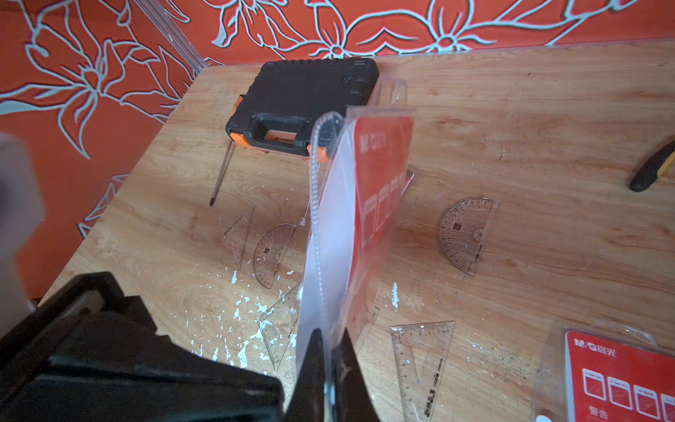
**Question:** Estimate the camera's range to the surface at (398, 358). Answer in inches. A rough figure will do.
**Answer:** Roughly 11 inches.

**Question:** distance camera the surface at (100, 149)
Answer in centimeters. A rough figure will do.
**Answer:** Estimated at 61 centimeters.

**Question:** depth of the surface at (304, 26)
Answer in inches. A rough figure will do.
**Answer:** Looks like 21 inches.

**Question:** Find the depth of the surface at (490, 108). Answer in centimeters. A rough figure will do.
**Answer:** It's about 36 centimeters away.

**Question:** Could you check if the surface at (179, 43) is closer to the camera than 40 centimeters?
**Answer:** No

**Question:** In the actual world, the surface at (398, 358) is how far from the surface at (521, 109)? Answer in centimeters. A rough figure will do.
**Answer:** Somewhere around 36 centimeters.

